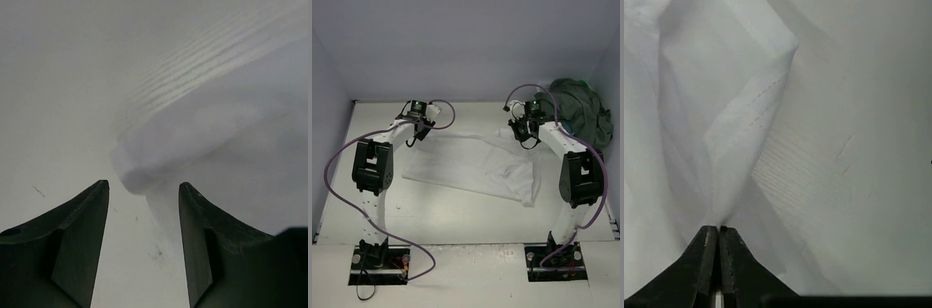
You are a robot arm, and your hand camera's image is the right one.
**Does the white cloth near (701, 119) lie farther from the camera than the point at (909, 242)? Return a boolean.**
false

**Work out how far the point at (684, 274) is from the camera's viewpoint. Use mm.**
94 mm

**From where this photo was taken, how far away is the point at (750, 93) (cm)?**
21.6 cm

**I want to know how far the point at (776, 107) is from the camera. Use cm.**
22.3 cm

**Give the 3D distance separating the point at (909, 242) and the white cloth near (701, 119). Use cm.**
15.0 cm

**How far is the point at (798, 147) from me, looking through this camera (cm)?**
23.3 cm

